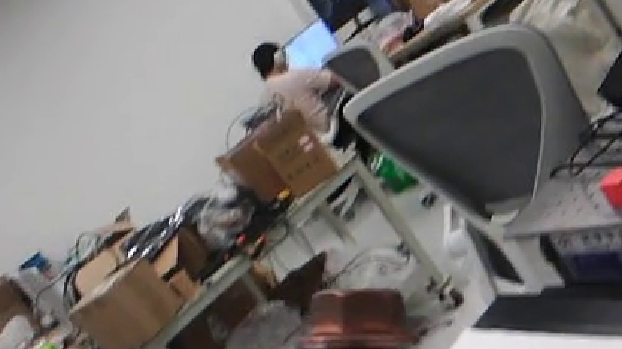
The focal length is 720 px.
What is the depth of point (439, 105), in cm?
122.2
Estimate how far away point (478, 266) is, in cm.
148.9
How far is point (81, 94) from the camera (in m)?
3.338
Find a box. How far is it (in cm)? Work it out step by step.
Pixel: (130, 306)
Opposite edges: (95, 340), (158, 277)
Size in pixels = √((158 − 95)² + (340 − 277)²) = 89 px
Physical size ≈ 24.6 cm
Distance from the camera = focal length × physical size / size in pixels = 720 × 24.6 / 89 = 199.0 cm
